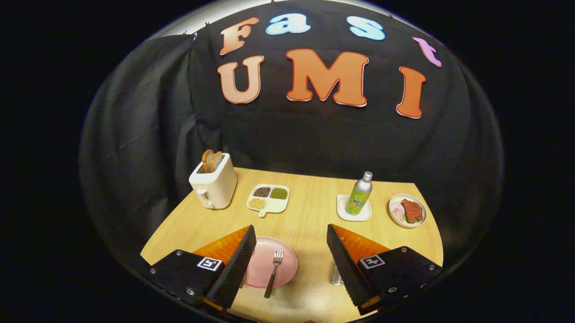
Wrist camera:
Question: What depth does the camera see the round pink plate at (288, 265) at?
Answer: roughly 311mm

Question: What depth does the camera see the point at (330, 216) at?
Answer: roughly 489mm

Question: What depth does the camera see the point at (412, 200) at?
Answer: roughly 484mm

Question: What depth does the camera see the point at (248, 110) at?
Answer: roughly 709mm

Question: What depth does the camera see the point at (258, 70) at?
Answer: roughly 548mm

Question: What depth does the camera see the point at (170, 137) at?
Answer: roughly 716mm

